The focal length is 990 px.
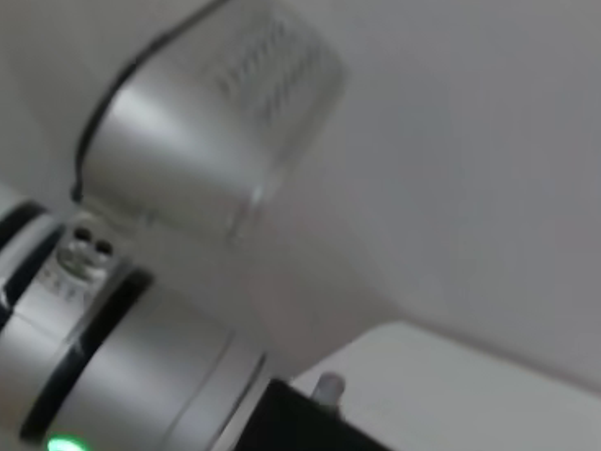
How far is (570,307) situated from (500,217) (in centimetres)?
7.1

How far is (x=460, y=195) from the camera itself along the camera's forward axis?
0.631 m

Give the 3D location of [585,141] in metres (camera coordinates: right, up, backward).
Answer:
(0.149, 0.044, -0.515)

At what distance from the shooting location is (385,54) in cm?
61.0

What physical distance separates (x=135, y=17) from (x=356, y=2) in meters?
0.321

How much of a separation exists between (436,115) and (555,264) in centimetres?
11.6

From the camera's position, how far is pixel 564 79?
0.502m

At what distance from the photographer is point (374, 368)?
75.4 centimetres

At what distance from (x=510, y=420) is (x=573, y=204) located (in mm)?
163

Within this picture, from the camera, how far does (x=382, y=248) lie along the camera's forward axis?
29.63 inches

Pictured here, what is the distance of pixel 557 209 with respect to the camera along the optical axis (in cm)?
56.3

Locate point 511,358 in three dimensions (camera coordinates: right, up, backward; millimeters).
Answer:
(150, -94, -695)

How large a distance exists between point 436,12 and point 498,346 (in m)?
0.261

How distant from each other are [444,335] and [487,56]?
0.922 ft

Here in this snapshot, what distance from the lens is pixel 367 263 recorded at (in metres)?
0.786

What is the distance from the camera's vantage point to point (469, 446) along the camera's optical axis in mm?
623

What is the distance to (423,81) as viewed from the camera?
0.595 meters

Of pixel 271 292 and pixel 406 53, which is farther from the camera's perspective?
pixel 271 292

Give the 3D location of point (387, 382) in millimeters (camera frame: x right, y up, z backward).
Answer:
(64, -117, -727)
